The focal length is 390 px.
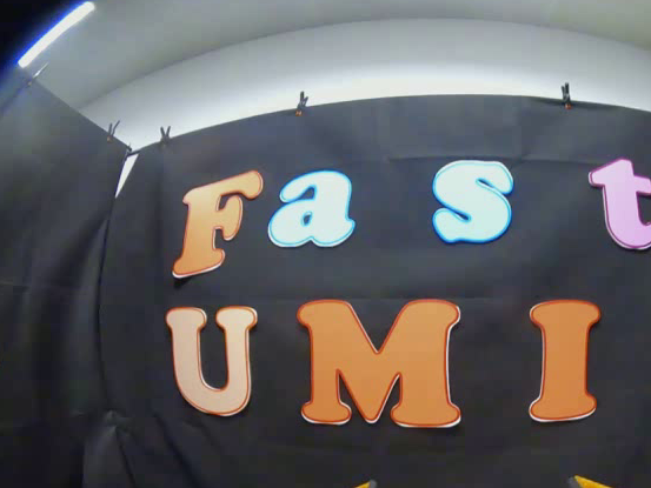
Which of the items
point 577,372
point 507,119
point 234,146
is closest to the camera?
point 577,372

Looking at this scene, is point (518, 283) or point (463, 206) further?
point (463, 206)

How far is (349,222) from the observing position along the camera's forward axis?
3.065 ft

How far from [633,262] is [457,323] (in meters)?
0.48

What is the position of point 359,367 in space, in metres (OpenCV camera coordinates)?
(0.066, 0.302, 0.785)

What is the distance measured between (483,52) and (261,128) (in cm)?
92.0

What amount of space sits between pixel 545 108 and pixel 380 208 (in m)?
0.61

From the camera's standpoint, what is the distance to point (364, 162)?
1.00 metres

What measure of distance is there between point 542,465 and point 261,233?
36.73 inches

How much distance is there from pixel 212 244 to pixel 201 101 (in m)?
1.00

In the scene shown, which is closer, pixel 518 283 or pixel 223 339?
pixel 518 283

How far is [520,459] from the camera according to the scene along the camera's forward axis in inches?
24.05

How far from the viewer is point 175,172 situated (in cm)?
118.8

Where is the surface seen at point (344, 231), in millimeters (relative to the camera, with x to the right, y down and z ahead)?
(45, -35, 929)

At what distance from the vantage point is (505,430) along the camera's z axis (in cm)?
64.6

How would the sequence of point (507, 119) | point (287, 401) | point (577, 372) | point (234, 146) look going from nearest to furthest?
1. point (577, 372)
2. point (287, 401)
3. point (507, 119)
4. point (234, 146)

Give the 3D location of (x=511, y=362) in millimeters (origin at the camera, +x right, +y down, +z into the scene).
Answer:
(391, 286, 697)

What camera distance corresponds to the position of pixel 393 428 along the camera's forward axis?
72.0 cm

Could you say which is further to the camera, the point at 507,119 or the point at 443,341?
the point at 507,119

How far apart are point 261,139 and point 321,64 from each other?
0.61m

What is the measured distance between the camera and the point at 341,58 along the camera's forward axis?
1449 mm

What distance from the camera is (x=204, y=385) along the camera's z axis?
2.874 feet

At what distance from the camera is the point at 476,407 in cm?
68.5
